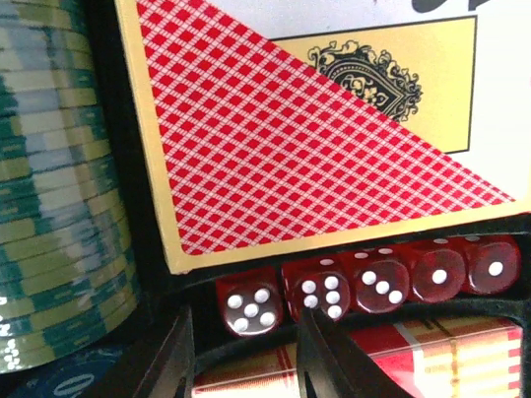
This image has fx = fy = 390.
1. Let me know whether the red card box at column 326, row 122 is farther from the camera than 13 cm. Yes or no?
no
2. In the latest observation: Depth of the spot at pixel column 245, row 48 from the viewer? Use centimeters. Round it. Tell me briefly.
7 cm.
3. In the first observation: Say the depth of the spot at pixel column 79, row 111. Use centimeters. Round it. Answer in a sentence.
I'd say 7 cm.
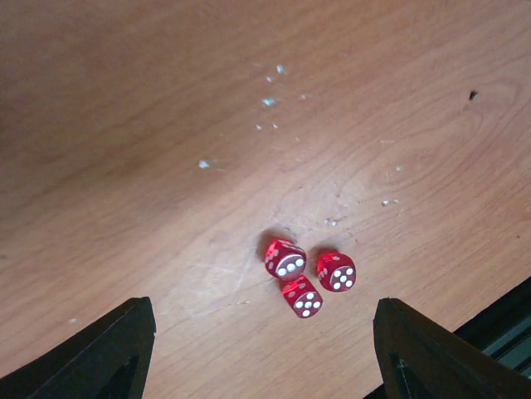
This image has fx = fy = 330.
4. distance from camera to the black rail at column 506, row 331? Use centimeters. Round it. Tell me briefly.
Estimated at 24 cm.
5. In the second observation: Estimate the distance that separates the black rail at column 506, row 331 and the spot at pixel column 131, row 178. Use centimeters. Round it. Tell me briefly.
About 28 cm.
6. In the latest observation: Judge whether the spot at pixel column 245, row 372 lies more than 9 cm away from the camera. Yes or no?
yes
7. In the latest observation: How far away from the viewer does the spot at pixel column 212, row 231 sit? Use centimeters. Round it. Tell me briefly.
Maybe 16 cm.
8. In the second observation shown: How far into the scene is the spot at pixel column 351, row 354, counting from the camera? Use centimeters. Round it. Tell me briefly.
20 cm from the camera.
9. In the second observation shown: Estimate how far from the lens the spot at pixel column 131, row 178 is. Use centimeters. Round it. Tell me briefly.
Somewhere near 14 cm.
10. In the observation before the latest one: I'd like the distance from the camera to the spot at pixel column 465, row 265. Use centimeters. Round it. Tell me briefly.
11 cm or so.
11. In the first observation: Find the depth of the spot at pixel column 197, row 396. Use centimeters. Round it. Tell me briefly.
About 10 cm.
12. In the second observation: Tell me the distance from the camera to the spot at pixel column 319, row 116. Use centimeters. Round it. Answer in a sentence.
The depth is 16 cm.
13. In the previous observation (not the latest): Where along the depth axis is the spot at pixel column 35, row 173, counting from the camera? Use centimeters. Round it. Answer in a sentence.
The depth is 6 cm.
